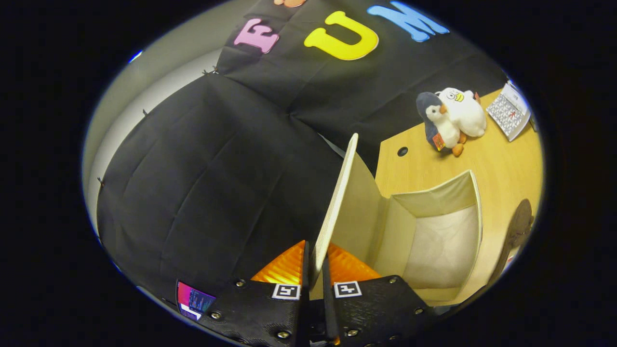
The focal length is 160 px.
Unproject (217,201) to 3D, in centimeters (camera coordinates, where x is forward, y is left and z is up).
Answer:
(66.7, 46.3, -12.3)

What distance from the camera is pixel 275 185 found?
33.36 inches

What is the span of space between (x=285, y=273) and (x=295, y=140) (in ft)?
3.020

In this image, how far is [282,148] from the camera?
0.892m

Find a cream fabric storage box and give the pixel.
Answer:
(436,241)

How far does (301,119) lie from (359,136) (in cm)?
39.9

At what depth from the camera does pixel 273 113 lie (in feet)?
2.921

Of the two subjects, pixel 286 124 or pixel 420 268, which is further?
pixel 286 124

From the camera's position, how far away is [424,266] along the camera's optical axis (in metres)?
0.250

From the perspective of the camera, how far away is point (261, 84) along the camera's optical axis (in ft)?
2.648

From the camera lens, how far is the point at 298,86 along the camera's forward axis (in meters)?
0.764

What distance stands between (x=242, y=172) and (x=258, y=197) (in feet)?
0.561

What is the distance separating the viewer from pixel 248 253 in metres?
0.689

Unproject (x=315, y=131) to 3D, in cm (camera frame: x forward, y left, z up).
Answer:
(102.1, -2.0, 37.4)

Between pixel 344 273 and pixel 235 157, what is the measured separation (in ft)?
2.675

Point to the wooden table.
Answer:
(502, 164)

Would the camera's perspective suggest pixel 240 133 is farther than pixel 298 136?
No

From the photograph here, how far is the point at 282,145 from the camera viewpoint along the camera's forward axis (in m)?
0.895

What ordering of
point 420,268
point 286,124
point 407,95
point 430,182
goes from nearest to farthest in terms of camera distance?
point 420,268 < point 430,182 < point 407,95 < point 286,124

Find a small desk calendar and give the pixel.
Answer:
(509, 112)

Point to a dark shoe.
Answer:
[518, 229]
